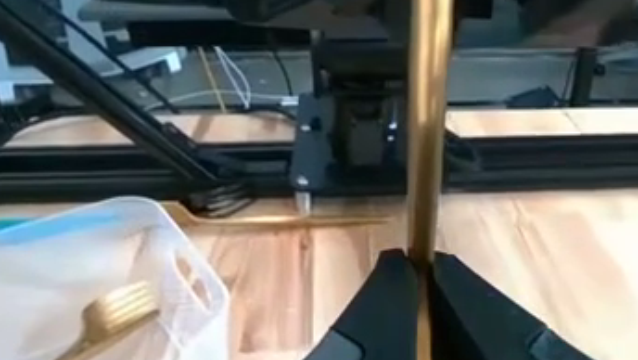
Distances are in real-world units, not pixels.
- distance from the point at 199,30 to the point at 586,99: 84.6 in
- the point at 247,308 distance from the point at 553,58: 131.5 in
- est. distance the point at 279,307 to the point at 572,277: 8.1 in
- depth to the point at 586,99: 99.9 in
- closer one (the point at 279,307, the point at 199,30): the point at 279,307
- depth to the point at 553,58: 131.2 in
